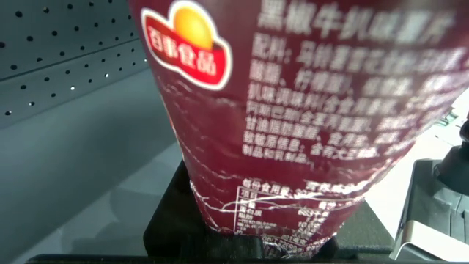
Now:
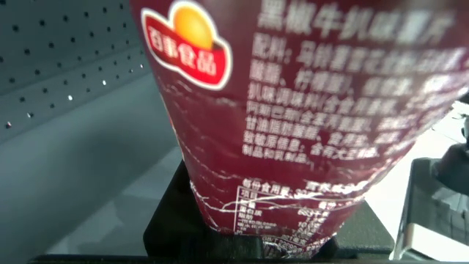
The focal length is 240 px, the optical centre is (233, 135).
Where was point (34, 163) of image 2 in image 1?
[34, 152]
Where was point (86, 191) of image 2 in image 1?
[86, 180]
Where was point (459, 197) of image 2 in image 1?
[459, 197]
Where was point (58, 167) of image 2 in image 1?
[58, 156]
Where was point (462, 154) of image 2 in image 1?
[462, 154]
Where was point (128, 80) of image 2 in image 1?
[130, 73]
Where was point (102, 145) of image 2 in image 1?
[103, 136]
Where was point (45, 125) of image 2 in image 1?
[46, 114]
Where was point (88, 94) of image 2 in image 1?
[90, 85]
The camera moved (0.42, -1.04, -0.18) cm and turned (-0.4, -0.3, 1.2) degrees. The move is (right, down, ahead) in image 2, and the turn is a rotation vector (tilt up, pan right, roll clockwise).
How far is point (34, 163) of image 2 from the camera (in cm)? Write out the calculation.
Same point in image 1: (34, 152)
Lens distortion: small
Without the rotation = (34, 152) rotated by (0.4, 0.3, -1.2) degrees = (37, 154)
Disparity in y = 154 − 163 = -9 px, too small to triangulate
Depth by eye ≈ 26.3 cm
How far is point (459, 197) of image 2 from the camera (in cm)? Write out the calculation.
Same point in image 1: (459, 197)
Lens distortion: small
Without the rotation = (459, 197) rotated by (0.4, 0.3, -1.2) degrees = (462, 191)
Disparity in y = 191 − 197 = -6 px, too small to triangulate
Depth by eye ≈ 40.1 cm
